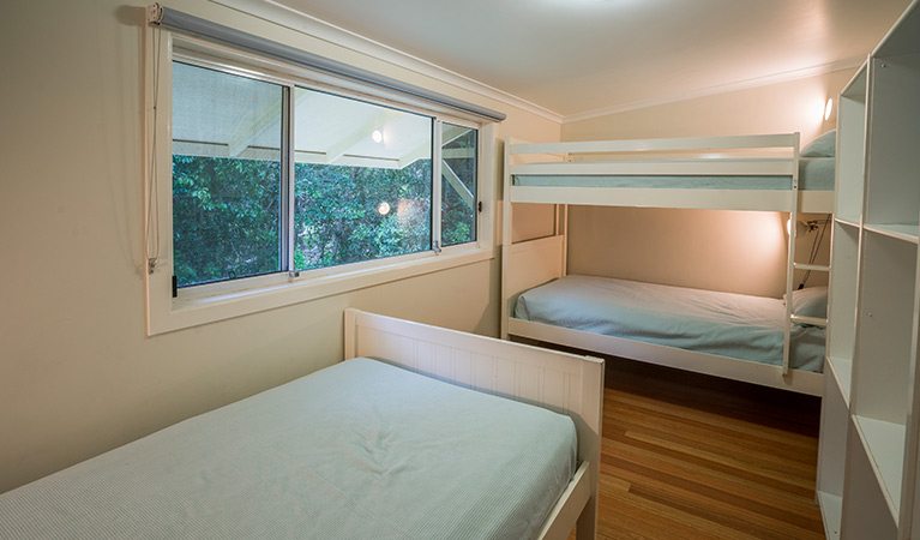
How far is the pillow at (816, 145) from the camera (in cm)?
265.2
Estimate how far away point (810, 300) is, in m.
2.84
